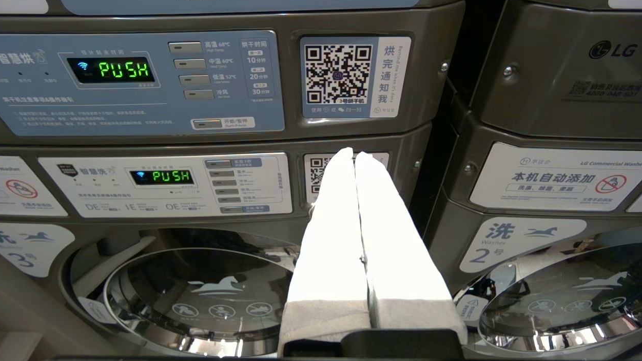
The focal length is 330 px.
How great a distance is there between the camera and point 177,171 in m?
0.39

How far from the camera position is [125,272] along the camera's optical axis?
587 millimetres

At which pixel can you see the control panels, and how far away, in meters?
(142,81), 0.310 meters

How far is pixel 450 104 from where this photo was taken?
431 millimetres

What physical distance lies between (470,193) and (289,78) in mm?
292

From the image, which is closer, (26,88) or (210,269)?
(26,88)

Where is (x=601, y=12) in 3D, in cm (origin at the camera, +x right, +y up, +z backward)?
(23.1, 13.9, -27.9)

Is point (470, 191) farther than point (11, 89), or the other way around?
point (470, 191)

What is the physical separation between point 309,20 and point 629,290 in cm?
79.3

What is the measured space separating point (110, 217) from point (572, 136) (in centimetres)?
56.8

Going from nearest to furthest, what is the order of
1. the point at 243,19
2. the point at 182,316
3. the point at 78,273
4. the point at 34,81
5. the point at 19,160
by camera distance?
the point at 243,19
the point at 34,81
the point at 19,160
the point at 78,273
the point at 182,316

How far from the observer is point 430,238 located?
56.6cm

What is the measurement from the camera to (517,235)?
1.627ft

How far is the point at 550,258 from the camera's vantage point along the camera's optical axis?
55.1 cm

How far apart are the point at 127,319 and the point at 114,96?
0.54m

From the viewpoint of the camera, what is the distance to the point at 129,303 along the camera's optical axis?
2.194ft

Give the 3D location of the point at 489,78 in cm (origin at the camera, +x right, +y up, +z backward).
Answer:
(18.0, 10.8, -36.0)

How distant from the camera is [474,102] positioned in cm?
39.1
